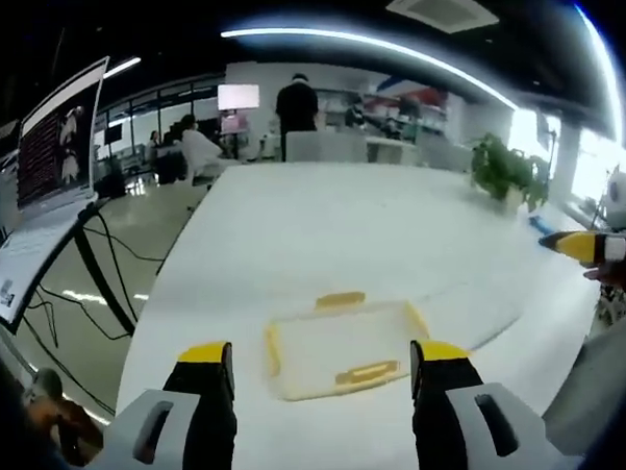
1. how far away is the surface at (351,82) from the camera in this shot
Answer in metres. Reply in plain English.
The range from the camera to the surface at (351,82) is 4.07 meters.
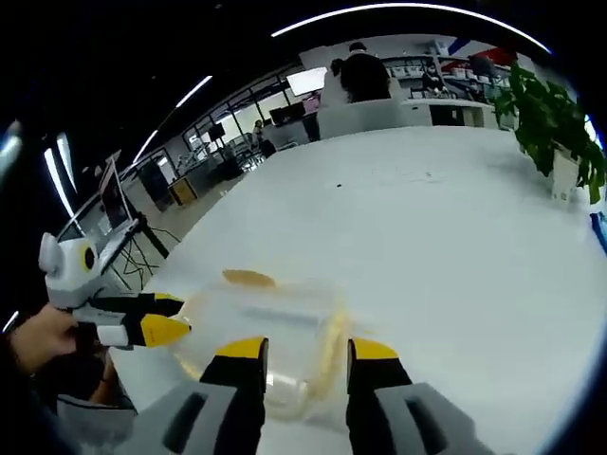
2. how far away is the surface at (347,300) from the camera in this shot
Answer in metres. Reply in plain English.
The range from the camera to the surface at (347,300) is 0.22 meters.
